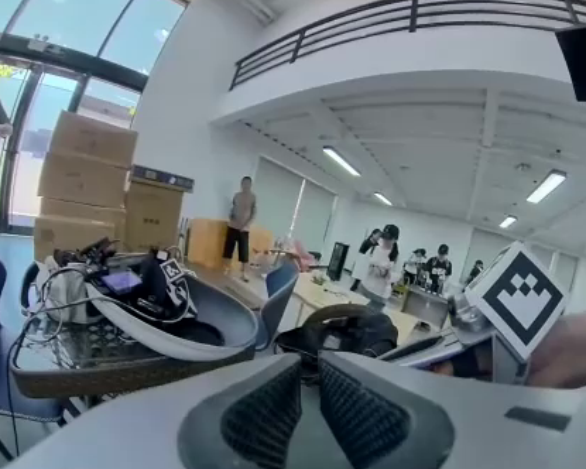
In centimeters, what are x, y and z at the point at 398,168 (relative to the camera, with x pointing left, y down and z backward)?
(-199.3, -126.8, -369.7)

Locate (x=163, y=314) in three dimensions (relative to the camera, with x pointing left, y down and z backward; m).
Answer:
(0.309, 0.185, -0.444)

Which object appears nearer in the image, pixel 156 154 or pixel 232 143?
pixel 156 154

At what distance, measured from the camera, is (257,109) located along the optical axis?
2613 millimetres

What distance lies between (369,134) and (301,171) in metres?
2.226

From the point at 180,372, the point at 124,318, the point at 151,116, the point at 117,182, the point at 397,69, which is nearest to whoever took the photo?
the point at 124,318

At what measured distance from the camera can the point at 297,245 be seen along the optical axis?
4.707m

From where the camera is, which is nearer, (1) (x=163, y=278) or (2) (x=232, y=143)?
(1) (x=163, y=278)

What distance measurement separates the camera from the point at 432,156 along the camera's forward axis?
2732 mm

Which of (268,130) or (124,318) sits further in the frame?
(268,130)

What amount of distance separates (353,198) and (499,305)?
589.1cm

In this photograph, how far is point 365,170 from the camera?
422.6cm

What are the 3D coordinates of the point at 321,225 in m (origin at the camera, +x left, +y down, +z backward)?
(-0.778, -0.256, -5.829)

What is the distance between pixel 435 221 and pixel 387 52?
13.387 feet

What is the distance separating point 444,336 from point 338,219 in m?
5.666

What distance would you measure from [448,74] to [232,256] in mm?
3953

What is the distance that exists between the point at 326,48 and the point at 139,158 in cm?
290.0

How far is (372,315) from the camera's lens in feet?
3.330

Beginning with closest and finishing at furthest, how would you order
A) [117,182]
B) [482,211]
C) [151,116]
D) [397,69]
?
[397,69]
[117,182]
[151,116]
[482,211]

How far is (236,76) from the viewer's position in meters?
3.238

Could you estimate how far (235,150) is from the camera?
374.7cm

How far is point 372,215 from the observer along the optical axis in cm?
538.7

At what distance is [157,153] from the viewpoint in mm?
2889
